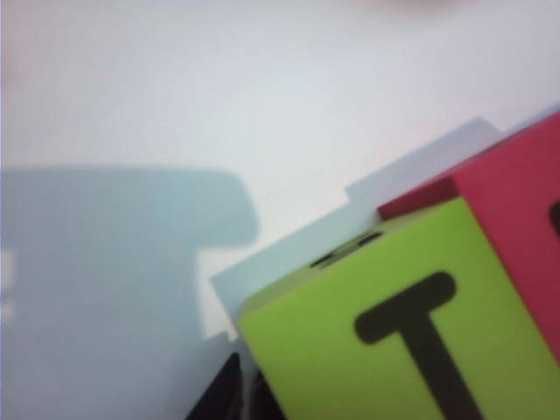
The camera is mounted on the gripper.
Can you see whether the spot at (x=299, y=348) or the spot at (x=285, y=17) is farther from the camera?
The spot at (x=285, y=17)

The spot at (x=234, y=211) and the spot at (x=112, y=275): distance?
0.042 meters

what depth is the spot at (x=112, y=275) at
0.122 meters

